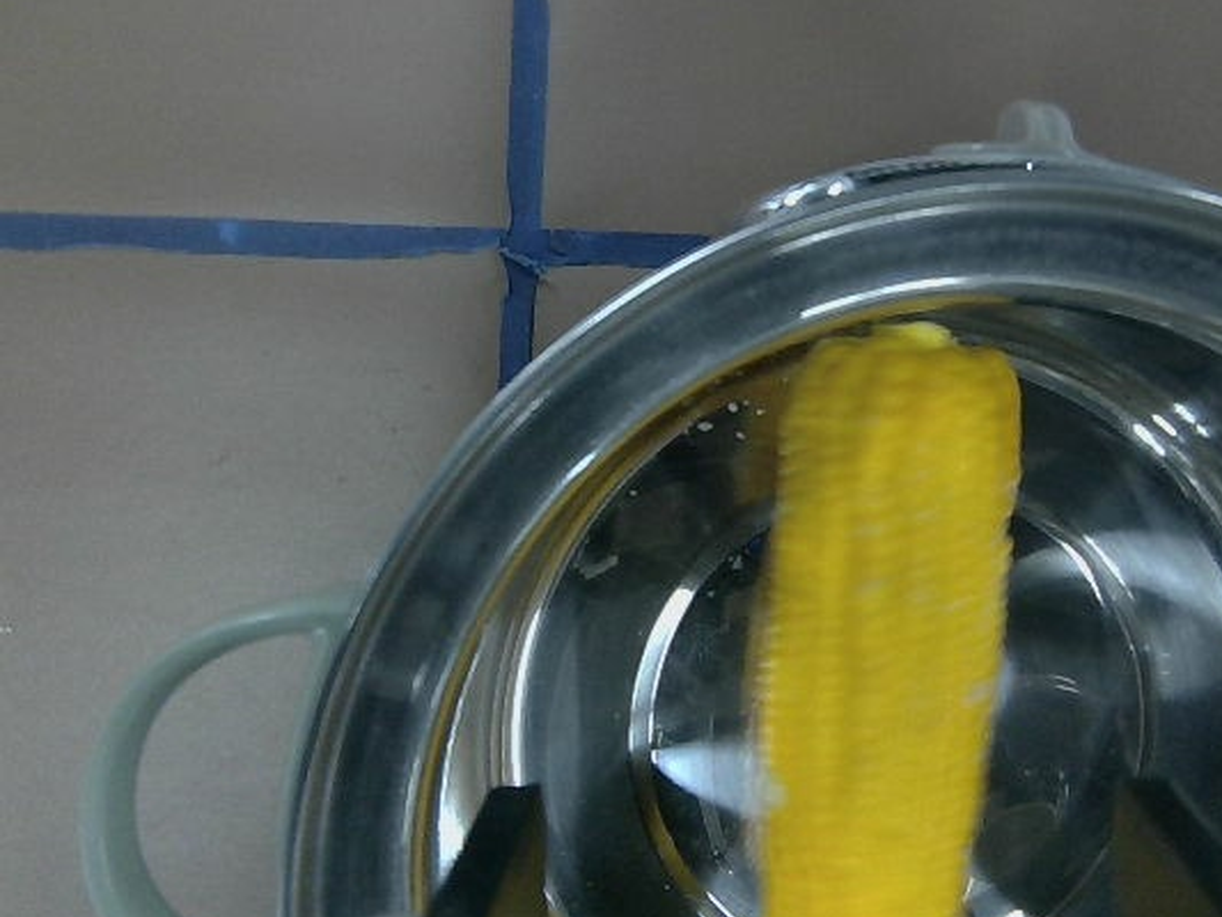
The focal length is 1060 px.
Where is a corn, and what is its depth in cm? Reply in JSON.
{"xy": [879, 652], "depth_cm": 20.6}
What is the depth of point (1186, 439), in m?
0.241
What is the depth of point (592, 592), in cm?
25.2
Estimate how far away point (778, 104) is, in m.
0.301
